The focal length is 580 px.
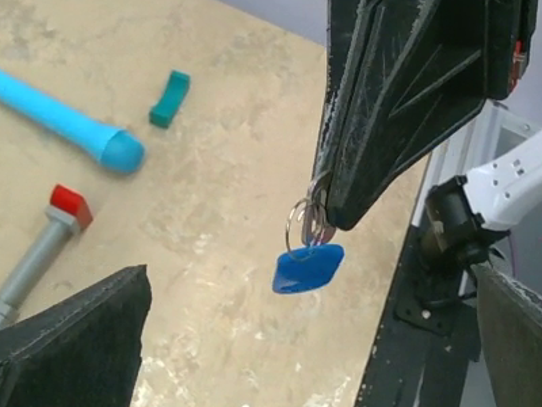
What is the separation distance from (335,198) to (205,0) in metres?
0.779

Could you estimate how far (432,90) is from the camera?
0.201m

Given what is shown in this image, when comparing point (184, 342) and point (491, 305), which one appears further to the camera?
point (184, 342)

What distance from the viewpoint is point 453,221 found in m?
0.611

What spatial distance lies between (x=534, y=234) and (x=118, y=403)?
29.41 inches

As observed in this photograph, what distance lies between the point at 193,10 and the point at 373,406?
1.988ft

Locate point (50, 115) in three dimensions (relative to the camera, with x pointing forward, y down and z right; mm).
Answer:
(711, -103, -253)

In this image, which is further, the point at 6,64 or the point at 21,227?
the point at 6,64

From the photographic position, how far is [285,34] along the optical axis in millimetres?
880

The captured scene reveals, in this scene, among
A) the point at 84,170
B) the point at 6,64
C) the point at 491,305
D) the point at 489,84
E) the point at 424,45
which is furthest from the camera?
the point at 6,64

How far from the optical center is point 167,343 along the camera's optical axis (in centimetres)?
63.7

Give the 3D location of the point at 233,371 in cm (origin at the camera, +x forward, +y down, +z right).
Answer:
(63.3, 17.7, -3.7)

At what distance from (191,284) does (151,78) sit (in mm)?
298

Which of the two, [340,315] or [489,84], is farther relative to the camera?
[340,315]

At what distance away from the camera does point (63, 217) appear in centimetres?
64.1

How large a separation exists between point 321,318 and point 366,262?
0.308 feet

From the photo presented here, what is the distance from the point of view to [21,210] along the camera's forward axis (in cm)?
68.4

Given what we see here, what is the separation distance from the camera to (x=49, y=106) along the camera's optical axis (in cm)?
71.3

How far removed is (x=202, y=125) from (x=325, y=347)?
32.7 cm

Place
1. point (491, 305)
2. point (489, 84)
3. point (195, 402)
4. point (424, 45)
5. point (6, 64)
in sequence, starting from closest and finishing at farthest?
point (491, 305) → point (424, 45) → point (489, 84) → point (195, 402) → point (6, 64)

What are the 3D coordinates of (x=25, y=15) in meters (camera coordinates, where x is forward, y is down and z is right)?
(0.818, -0.253, -0.328)

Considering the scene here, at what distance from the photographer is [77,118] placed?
2.316 ft

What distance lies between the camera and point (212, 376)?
627mm
